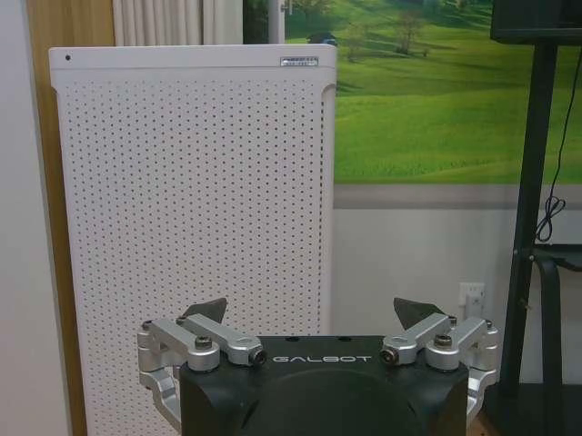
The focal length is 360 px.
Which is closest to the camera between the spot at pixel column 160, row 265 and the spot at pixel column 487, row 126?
I'd say the spot at pixel column 160, row 265.
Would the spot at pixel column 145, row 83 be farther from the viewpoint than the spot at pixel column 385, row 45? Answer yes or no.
No.
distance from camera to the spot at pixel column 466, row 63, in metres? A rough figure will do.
About 1.13 m from the camera.
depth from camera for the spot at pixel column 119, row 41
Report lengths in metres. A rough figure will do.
Approximately 1.03 m.
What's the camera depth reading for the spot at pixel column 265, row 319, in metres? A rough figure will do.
Approximately 0.75 m.
